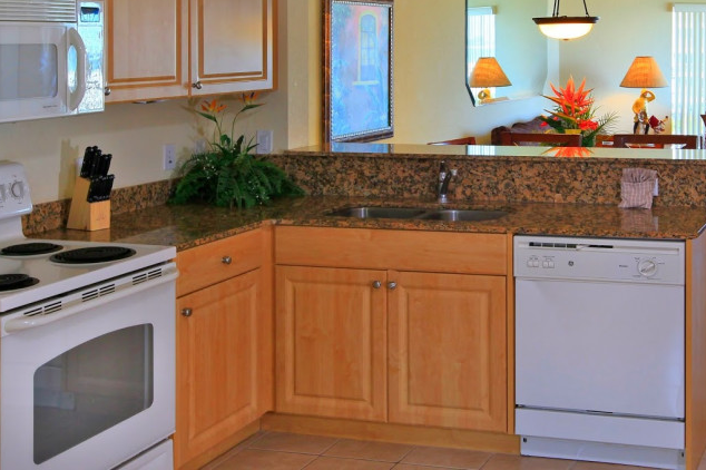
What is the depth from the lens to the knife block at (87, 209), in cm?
364.8
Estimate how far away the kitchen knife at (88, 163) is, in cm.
370.1
